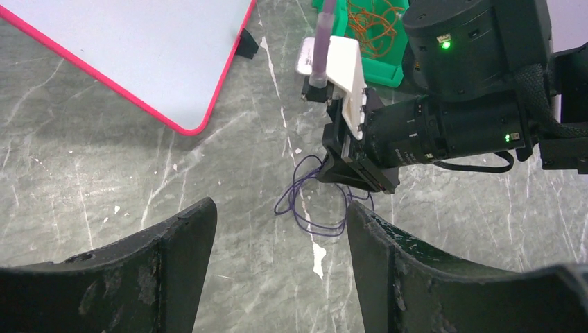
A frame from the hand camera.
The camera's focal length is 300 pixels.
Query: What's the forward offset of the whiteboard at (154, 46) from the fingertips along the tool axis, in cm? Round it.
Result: 18 cm.
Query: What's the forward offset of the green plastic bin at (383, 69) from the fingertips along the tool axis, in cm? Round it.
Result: 29 cm.
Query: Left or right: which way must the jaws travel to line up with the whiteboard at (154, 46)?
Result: Left.
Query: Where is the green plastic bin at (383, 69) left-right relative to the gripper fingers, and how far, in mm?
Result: 129 mm right.
